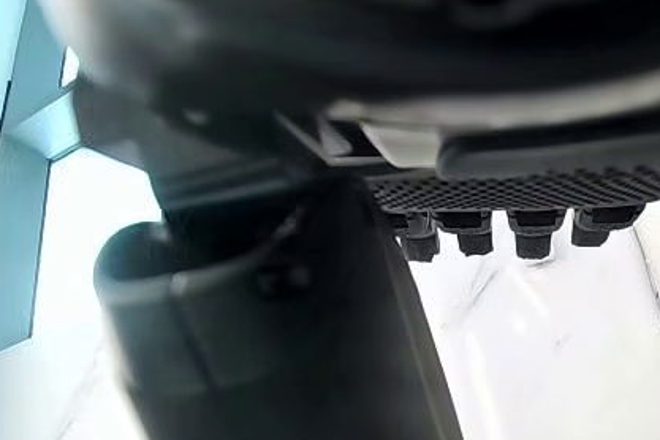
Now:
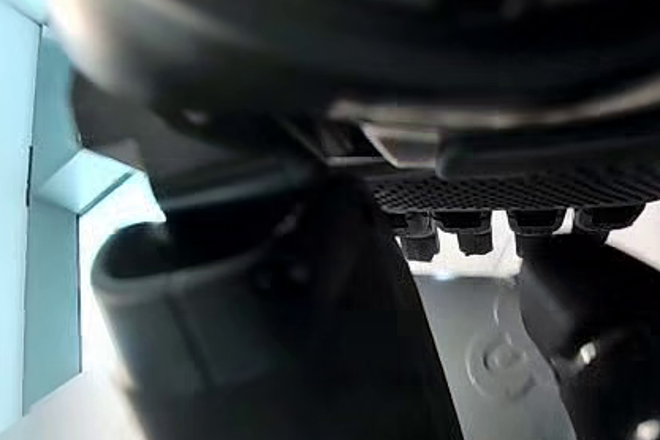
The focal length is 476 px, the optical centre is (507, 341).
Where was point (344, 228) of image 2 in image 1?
on the gripper
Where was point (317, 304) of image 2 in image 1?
on the gripper
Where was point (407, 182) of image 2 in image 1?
on the gripper
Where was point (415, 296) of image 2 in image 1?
on the gripper
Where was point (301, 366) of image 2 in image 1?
on the gripper
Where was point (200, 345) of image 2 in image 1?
on the gripper
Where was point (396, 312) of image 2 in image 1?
on the gripper
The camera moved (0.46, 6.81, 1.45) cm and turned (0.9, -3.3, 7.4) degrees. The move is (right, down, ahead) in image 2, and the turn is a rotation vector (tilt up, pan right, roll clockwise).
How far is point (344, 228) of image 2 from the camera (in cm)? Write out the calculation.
Match in image 1: it moves with the camera, so can't triangulate
Depth by eye ≈ 5.4 cm
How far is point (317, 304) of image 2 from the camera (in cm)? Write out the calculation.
Match in image 1: it moves with the camera, so can't triangulate
Depth by eye ≈ 4.9 cm
